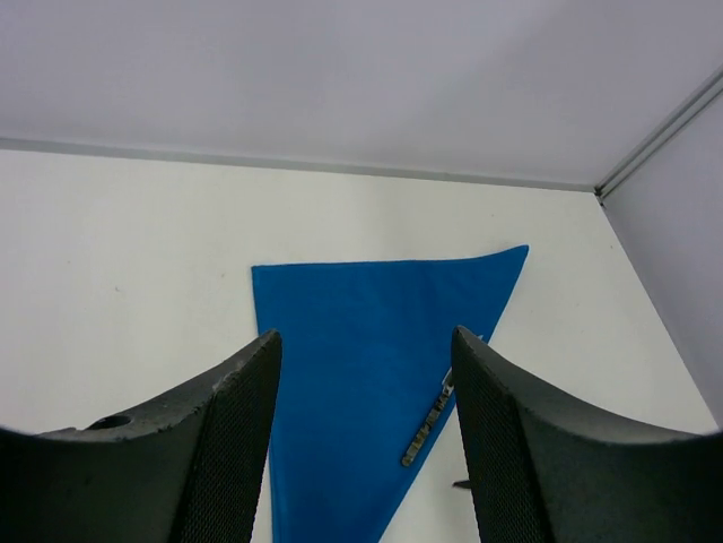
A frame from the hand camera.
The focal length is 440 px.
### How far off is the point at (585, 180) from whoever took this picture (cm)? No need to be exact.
approximately 98 cm

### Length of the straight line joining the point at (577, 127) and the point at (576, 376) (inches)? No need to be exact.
approximately 18 in

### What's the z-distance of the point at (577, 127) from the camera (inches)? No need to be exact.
approximately 33 in

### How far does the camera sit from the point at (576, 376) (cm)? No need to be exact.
approximately 70 cm

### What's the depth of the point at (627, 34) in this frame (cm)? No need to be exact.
approximately 67 cm

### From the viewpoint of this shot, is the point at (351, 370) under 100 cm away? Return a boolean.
true

